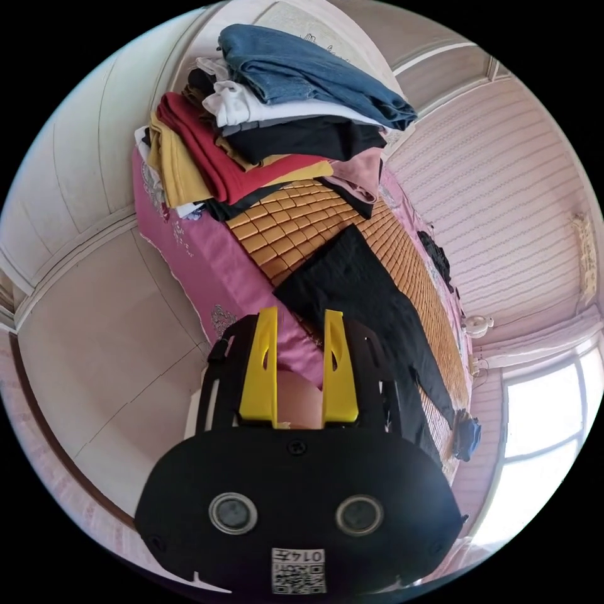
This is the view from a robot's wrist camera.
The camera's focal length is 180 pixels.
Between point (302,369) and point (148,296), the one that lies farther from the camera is point (148,296).
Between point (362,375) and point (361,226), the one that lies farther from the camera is point (361,226).
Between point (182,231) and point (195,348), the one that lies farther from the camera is point (195,348).
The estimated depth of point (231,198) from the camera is 19.2 cm.
